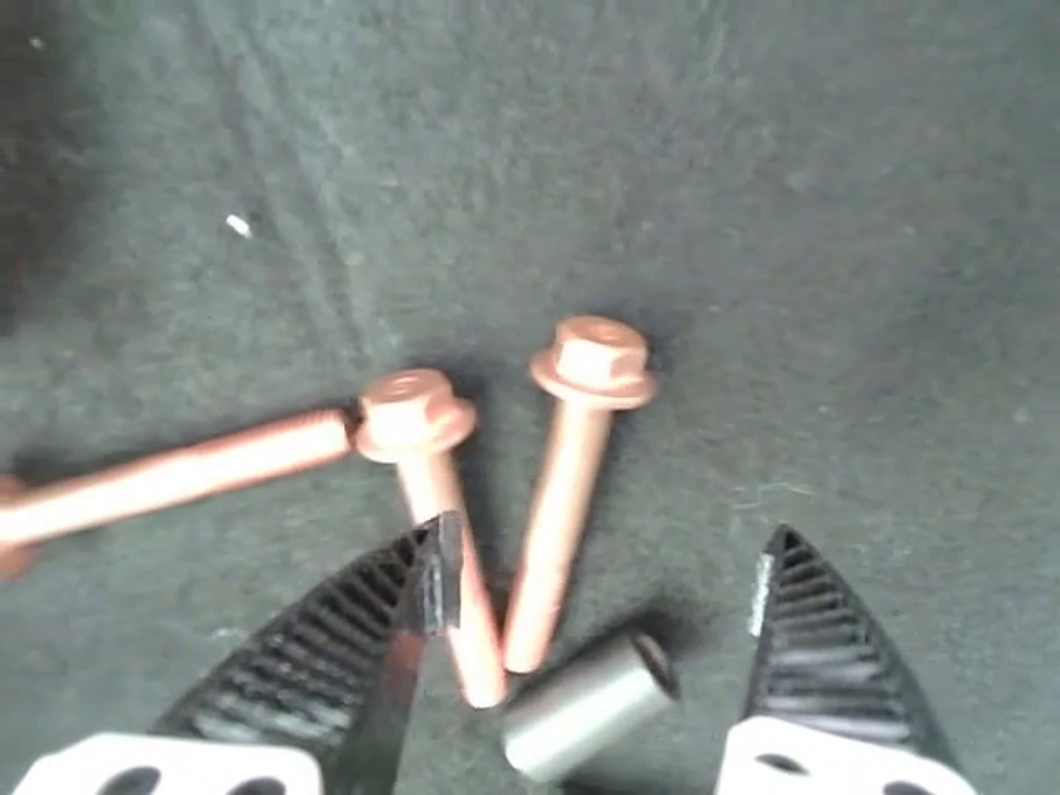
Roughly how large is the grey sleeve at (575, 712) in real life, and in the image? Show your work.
True size ≈ 4.1 cm
Edge pixels: (507, 758), (664, 653)
Apparent size = √((664 - 507)² + (758 - 653)²) = 189 px
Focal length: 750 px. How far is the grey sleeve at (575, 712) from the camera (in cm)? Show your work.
Depth = focal length · true size / apparent size = 750 · 4.1 / 189 = 16.3 cm
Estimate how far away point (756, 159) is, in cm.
12.2
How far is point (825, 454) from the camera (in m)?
0.146
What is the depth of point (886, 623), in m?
0.166
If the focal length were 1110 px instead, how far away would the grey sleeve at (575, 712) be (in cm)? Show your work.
Depth = focal length · true size / apparent size = 1110 · 4.1 / 189 = 24.1 cm
